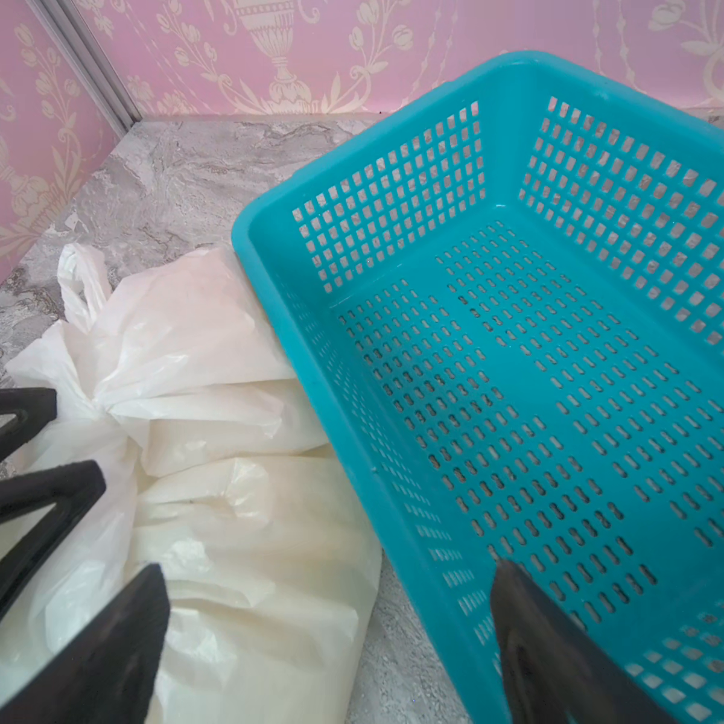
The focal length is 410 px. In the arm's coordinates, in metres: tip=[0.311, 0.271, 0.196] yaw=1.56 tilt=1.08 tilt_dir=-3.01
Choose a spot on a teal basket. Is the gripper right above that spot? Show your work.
Teal basket: pixel (581, 308)
Going straight down, the gripper lands at: (402, 622)
Error right in the image ≈ 0.155 m
Error up in the image ≈ 0.184 m
Image right, in the arm's axes = (cos(yaw), sin(yaw)) = (cos(1.56), sin(1.56)) = (0.011, 1.000)
Image up, in the arm's axes = (-sin(yaw), cos(yaw)) = (-1.000, 0.011)
Move = error right · image right + error up · image up = 0.155 · (0.011, 1.000) + 0.184 · (-1.000, 0.011) = (-0.182, 0.157) m
New position = tip + move = (0.311, 0.271) + (-0.182, 0.157) = (0.129, 0.428) m
Length of the move = √((-0.182)² + 0.157²) = 0.240 m
Lined up (within 0.02 m)? 0.240 ≥ 0.02, so no
